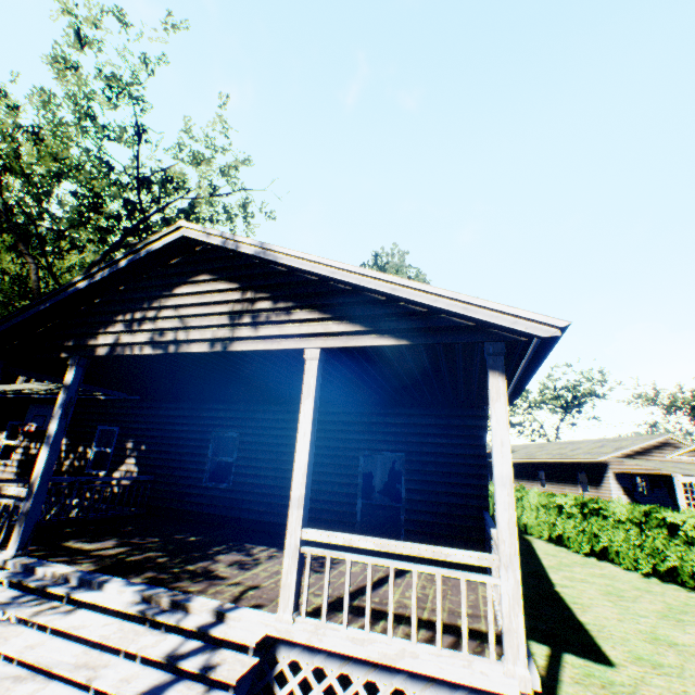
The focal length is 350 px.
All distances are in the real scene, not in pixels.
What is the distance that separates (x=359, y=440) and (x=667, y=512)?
10568 millimetres

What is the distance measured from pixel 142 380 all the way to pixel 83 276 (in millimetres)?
3022

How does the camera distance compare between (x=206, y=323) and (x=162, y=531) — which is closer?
(x=206, y=323)

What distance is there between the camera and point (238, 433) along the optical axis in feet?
35.3

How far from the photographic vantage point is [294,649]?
4.06 metres

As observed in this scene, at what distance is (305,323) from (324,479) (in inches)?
227

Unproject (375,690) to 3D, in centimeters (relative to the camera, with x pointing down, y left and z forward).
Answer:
(469, -38, 476)

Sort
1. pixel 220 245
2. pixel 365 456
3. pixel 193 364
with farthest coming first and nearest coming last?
pixel 365 456
pixel 193 364
pixel 220 245

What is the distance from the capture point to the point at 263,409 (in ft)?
35.4

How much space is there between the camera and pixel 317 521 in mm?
9211

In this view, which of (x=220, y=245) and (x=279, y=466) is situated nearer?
(x=220, y=245)

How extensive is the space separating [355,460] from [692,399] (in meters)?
72.8

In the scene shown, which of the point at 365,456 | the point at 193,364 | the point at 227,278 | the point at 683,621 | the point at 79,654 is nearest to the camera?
the point at 79,654

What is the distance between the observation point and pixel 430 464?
8.82 meters

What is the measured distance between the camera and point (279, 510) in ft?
31.6

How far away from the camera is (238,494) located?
33.3 ft

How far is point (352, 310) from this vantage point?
204 inches

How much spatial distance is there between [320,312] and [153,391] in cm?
732

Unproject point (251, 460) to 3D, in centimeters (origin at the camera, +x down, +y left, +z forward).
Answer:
(338, 287, 1036)

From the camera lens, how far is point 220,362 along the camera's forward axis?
6.33 m

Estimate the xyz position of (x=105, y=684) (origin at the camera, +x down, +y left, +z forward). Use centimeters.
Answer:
(346, 248, 357)

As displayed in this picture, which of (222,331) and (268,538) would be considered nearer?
(222,331)

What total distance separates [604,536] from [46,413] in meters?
21.8
